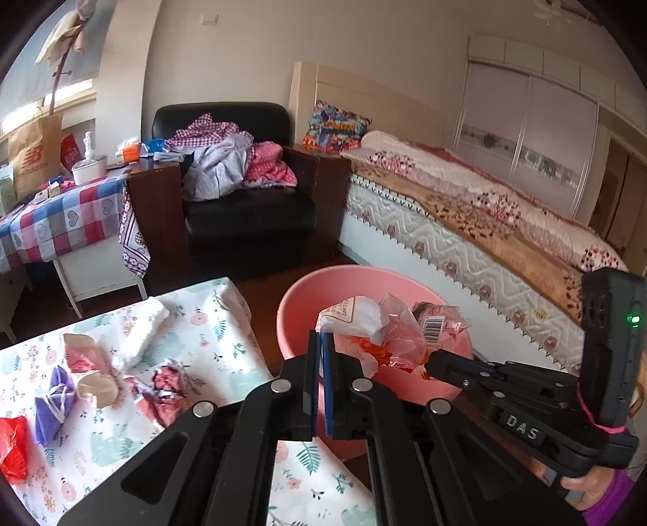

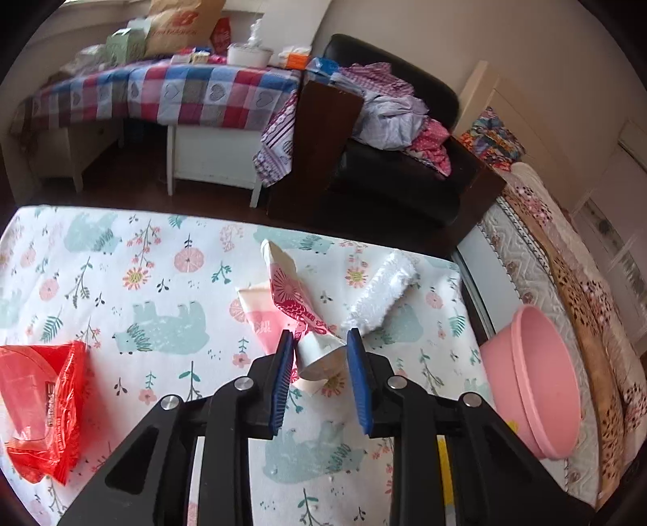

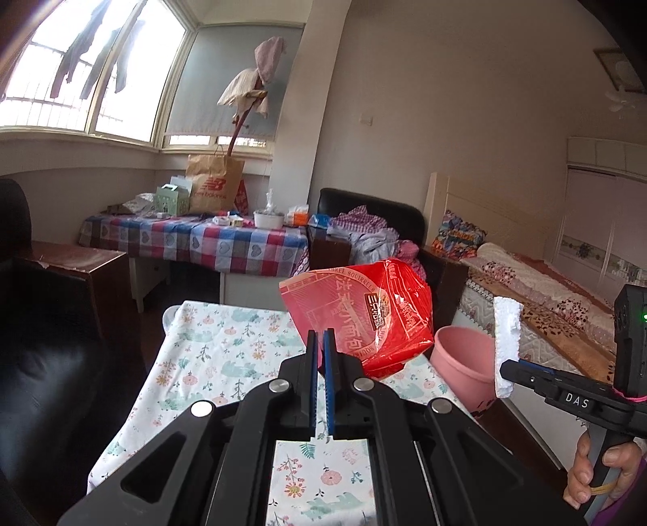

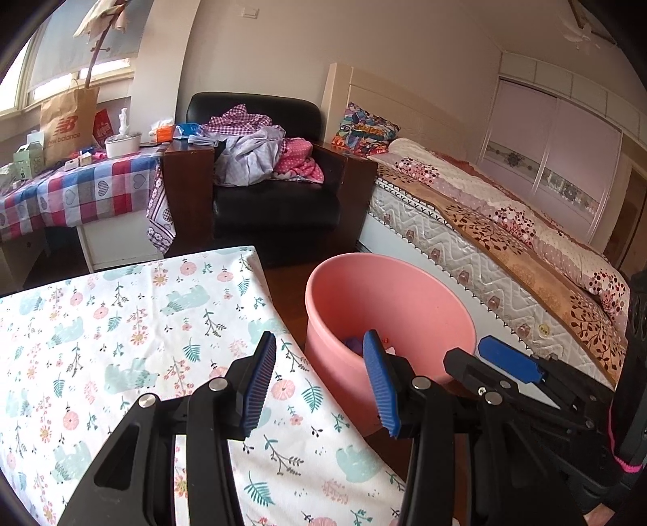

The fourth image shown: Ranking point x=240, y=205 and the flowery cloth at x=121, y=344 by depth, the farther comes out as point x=240, y=205.
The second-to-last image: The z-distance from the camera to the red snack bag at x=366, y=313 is 0.146 m.
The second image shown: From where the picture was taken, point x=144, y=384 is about 0.111 m away.
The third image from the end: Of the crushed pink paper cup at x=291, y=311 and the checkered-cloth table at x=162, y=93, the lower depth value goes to the crushed pink paper cup.
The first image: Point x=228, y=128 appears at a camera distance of 1.067 m.
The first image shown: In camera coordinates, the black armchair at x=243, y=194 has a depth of 0.966 m.
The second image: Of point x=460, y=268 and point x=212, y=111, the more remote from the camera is point x=460, y=268.
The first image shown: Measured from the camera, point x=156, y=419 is 0.141 m away.
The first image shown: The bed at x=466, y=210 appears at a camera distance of 0.843 m.
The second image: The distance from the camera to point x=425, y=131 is 0.855 m.
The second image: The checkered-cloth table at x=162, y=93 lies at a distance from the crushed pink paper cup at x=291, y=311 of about 0.823 m.
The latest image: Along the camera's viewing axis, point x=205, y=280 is 0.308 m out.
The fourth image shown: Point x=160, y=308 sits 0.254 m from the camera.
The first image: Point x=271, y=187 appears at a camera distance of 1.085 m.
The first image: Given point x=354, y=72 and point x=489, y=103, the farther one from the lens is point x=489, y=103.
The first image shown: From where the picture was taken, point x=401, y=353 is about 0.144 m away.
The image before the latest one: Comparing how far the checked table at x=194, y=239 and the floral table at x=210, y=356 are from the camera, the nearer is the floral table.
